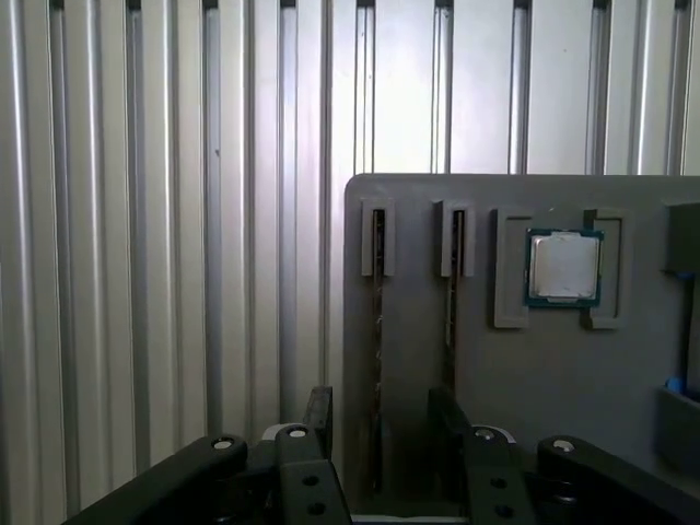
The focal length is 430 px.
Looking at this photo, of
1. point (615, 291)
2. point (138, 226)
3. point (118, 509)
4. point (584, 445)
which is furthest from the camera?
point (138, 226)

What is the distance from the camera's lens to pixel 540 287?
0.204m

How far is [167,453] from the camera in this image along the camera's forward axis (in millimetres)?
234

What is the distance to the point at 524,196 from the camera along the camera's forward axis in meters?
0.213

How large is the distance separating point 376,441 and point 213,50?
0.698ft

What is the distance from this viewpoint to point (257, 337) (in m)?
0.229

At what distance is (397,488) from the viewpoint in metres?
0.225

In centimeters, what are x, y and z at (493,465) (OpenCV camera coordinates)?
(3.1, 4.3, 9.3)

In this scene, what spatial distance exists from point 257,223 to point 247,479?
0.146m

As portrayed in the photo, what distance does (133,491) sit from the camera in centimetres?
8.4

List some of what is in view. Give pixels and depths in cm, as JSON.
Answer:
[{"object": "processor chip", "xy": [562, 265], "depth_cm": 20.3}, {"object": "ram", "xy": [377, 317], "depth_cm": 21.7}, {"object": "grey tray", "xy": [548, 373], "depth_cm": 21.8}]

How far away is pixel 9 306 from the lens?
0.232m

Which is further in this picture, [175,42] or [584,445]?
[175,42]

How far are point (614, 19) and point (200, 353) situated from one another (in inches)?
10.71

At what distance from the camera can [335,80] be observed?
219mm

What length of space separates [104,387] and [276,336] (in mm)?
100

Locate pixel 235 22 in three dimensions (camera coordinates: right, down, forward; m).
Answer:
(-0.059, -0.125, 0.219)

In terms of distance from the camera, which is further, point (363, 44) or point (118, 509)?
point (363, 44)
